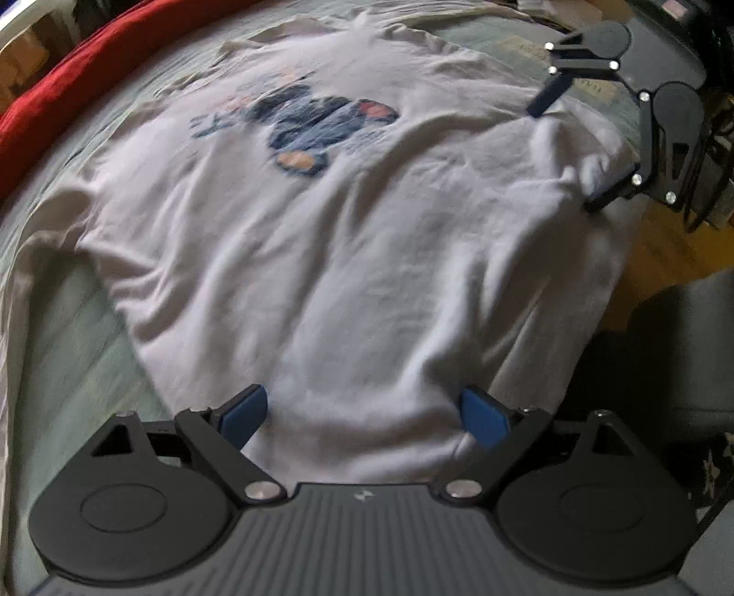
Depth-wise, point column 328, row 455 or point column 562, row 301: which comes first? Point column 328, row 455
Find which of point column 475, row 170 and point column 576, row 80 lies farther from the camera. Point column 576, row 80
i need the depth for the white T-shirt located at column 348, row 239 18.6cm
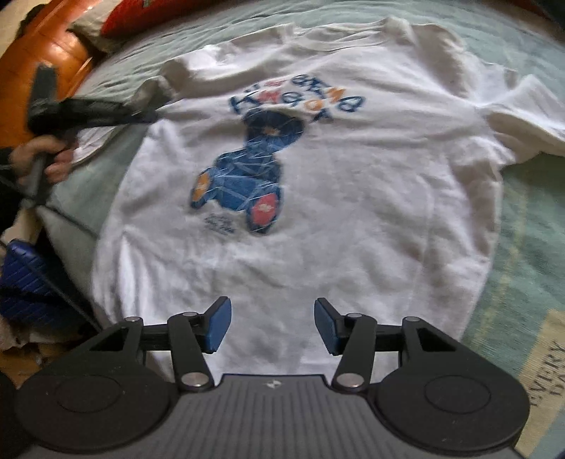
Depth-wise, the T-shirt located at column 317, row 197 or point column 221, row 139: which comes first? The T-shirt located at column 317, row 197
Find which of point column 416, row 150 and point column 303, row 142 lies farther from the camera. Point column 303, row 142
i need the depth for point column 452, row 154 16.7cm
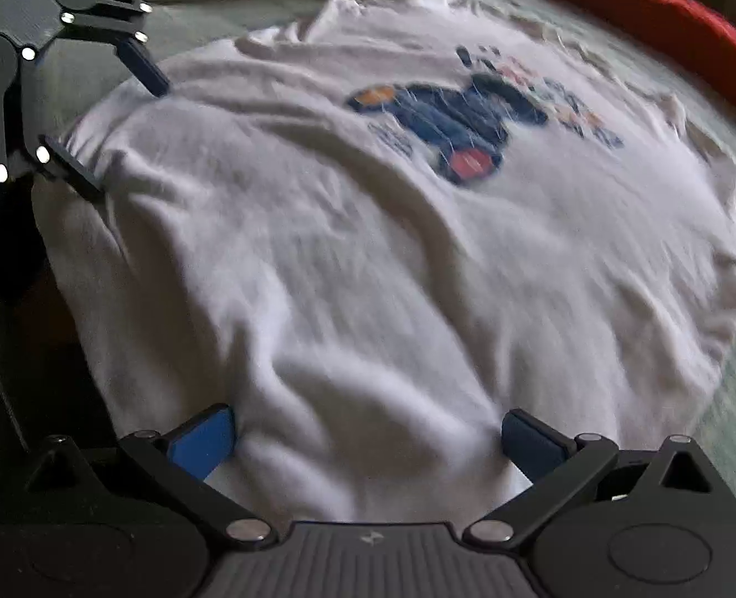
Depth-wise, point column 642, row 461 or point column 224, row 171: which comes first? Point column 642, row 461
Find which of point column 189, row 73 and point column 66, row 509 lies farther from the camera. Point column 189, row 73
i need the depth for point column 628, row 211 20.9cm
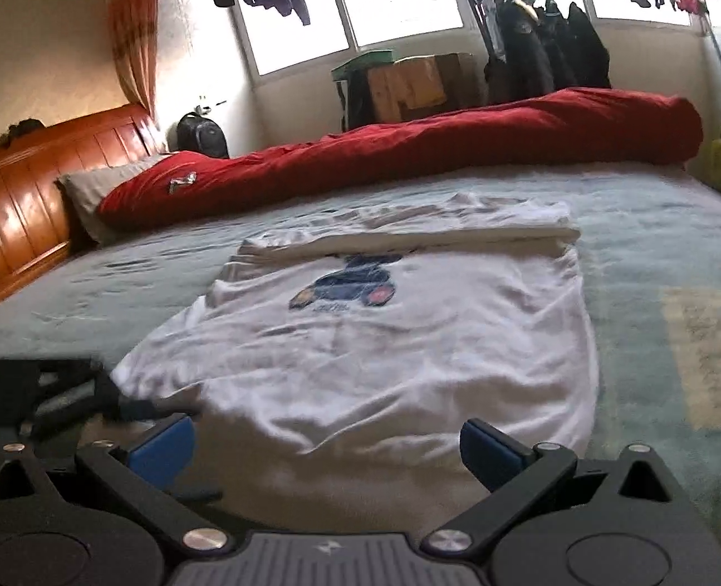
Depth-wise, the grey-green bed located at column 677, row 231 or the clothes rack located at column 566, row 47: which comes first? The grey-green bed
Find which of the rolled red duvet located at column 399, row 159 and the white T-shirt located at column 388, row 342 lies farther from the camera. The rolled red duvet
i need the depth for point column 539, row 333 27.3cm
